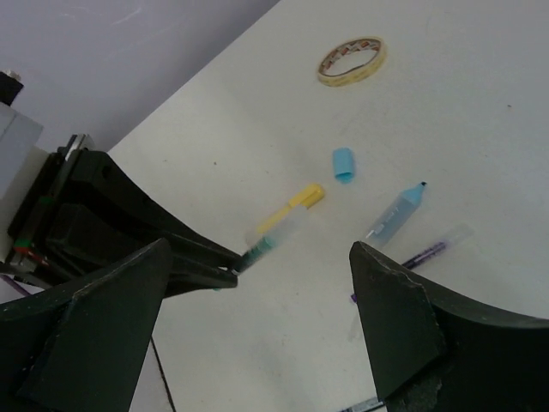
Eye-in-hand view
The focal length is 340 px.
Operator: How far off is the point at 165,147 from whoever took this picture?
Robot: About 63.1 cm
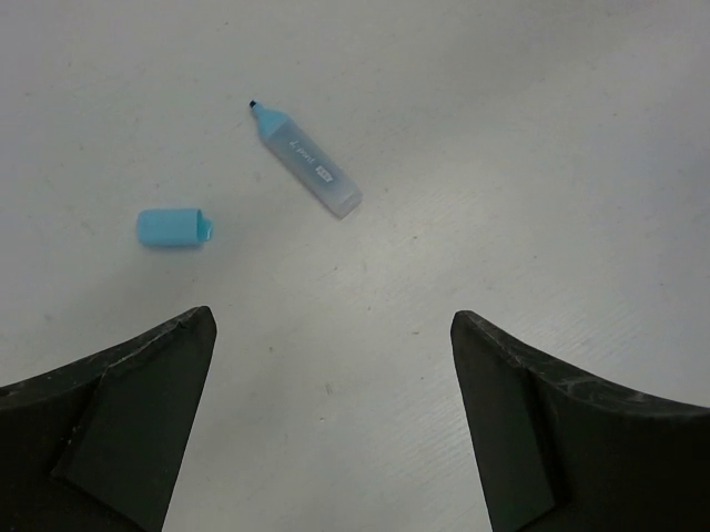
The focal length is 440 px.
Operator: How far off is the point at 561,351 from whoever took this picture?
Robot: About 28.2 cm
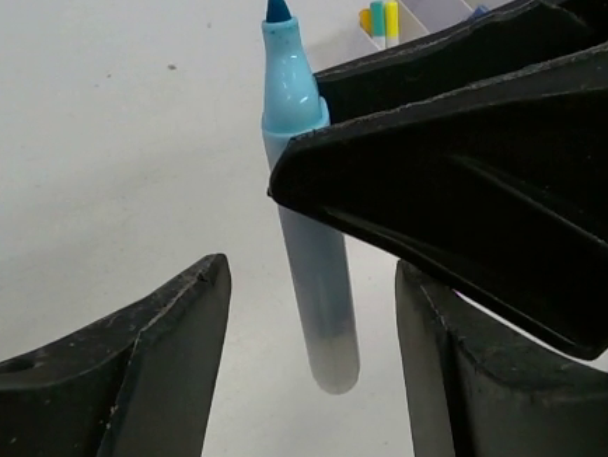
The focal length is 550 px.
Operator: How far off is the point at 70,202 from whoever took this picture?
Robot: About 37.7 cm
